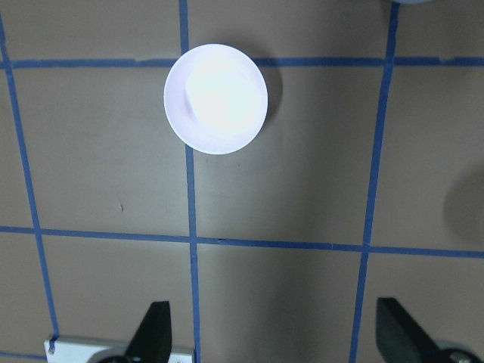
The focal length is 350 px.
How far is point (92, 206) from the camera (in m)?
0.523
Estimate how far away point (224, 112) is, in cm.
44.8
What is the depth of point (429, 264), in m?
0.495
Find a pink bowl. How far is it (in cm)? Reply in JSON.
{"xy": [215, 97], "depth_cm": 44.4}
